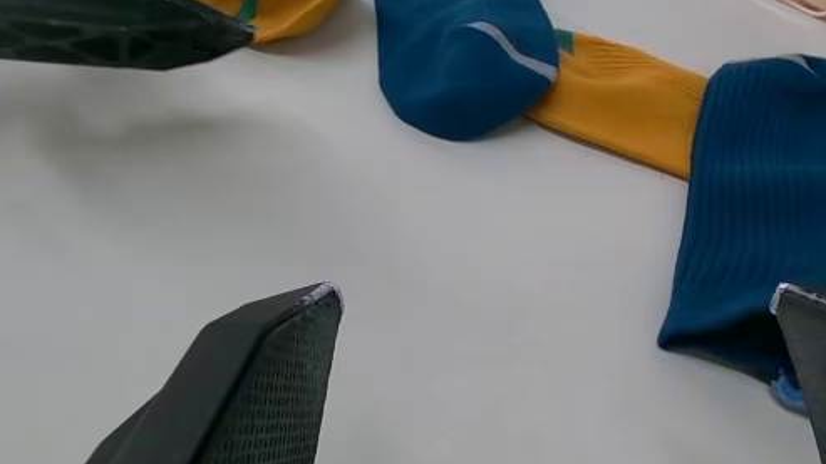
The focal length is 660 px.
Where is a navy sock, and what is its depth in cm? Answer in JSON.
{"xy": [468, 54], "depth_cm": 23.8}
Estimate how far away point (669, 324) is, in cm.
18.0
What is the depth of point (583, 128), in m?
0.246
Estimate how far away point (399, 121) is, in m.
0.242
